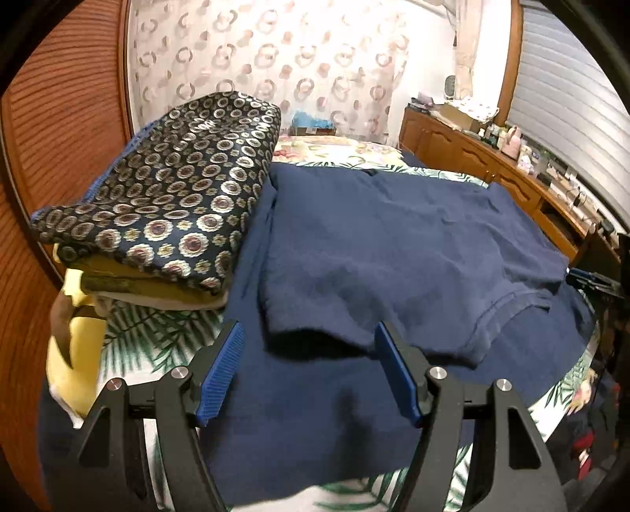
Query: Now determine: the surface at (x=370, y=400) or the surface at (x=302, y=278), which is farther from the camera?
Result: The surface at (x=302, y=278).
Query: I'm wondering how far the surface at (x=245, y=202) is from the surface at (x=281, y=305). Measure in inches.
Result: 3.0 inches.
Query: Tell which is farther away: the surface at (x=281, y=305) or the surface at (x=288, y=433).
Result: The surface at (x=281, y=305).
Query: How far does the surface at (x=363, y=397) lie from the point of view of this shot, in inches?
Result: 5.0 inches.
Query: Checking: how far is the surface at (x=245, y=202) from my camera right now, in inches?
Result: 6.6 inches.
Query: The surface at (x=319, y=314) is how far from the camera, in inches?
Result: 6.0 inches.
